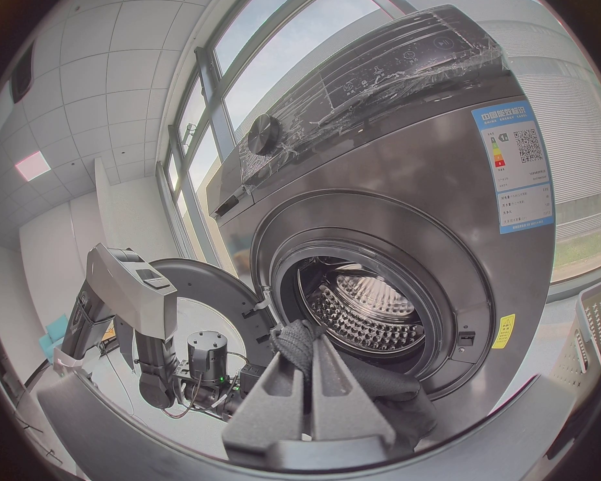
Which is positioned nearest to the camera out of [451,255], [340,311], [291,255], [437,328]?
[451,255]

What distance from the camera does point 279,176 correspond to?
0.230m

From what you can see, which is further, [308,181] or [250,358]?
[250,358]

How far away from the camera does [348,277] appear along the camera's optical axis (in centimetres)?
58.3

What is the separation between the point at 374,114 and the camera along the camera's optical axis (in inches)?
5.07

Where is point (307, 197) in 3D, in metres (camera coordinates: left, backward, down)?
(-0.010, -0.219, -0.056)

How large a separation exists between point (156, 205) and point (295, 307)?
13.489 ft

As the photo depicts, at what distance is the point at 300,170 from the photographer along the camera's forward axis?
8.07 inches

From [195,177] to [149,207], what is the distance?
184.6 centimetres

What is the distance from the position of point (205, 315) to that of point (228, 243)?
18.6 centimetres

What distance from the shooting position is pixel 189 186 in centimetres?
235.4

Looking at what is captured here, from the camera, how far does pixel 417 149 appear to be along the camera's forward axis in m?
0.120

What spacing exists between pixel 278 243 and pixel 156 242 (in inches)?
151.11

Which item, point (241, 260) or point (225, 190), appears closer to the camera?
point (225, 190)

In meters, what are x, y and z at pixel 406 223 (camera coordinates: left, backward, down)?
(-0.109, -0.155, -0.018)

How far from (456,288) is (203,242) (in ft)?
9.614

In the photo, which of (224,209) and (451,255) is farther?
(224,209)

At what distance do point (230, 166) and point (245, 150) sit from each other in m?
0.063

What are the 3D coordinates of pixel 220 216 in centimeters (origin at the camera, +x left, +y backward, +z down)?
(20.1, -39.9, -6.1)

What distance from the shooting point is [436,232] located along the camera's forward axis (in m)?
0.136

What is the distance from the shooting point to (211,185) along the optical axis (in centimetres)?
39.6

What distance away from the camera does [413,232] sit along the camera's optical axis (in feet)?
0.504

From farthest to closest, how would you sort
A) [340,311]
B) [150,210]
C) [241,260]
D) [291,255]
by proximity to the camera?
[150,210] → [340,311] → [241,260] → [291,255]
